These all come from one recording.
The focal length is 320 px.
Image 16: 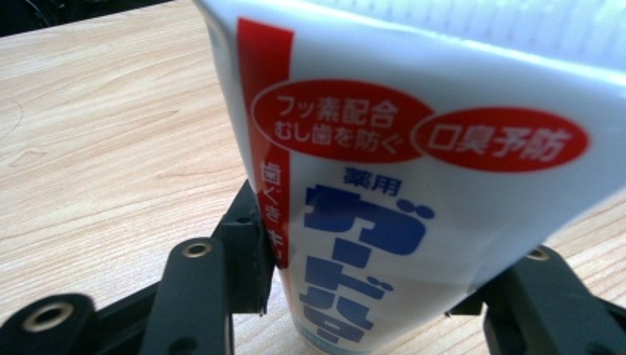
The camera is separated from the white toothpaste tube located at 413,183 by four centimetres.
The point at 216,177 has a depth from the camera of twenty-one centimetres.
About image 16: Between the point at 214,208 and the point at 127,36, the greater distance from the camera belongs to the point at 127,36.
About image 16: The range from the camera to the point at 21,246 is eighteen centimetres.
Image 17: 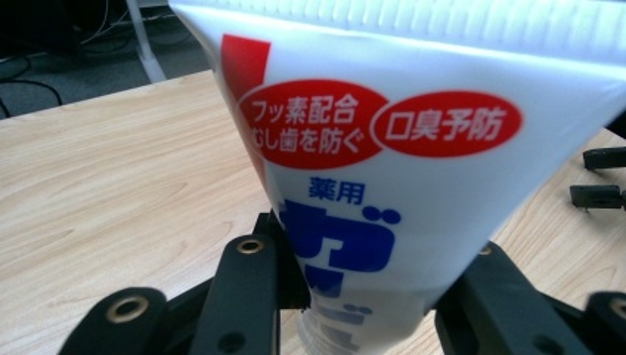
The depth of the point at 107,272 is twenty-five centimetres.
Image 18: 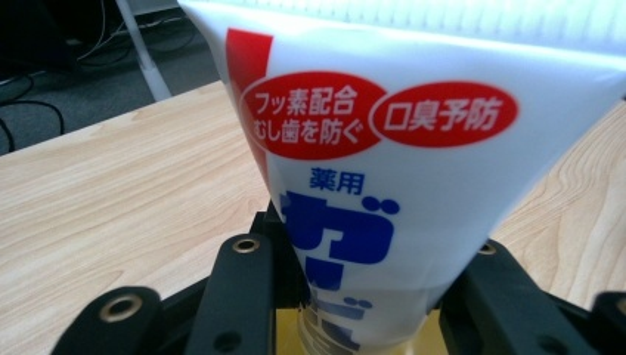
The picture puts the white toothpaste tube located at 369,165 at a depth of five centimetres.
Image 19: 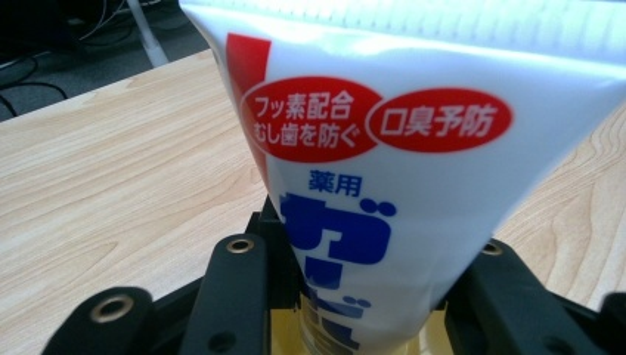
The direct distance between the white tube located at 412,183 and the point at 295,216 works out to two centimetres.
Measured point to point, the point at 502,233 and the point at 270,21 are twenty-three centimetres apart.
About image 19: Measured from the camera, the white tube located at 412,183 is five centimetres away.
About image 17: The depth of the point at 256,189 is thirty-two centimetres.
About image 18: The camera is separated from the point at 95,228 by twenty-five centimetres.
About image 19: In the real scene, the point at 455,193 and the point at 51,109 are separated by thirty-six centimetres, point to point.
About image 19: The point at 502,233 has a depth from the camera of twenty-two centimetres.
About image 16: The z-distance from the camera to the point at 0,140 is twenty-three centimetres.
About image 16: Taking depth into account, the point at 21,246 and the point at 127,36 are twenty-one centimetres apart.
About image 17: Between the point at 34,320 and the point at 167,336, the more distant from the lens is the point at 34,320.
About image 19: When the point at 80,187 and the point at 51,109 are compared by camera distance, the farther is the point at 51,109.
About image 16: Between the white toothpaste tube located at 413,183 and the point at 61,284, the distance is twenty centimetres.
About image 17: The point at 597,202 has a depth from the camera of thirty-two centimetres.
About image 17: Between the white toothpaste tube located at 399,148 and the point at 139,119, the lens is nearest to the white toothpaste tube located at 399,148.
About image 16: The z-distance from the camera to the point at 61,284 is seventeen centimetres.
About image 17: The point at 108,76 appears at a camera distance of one hundred thirty-nine centimetres.
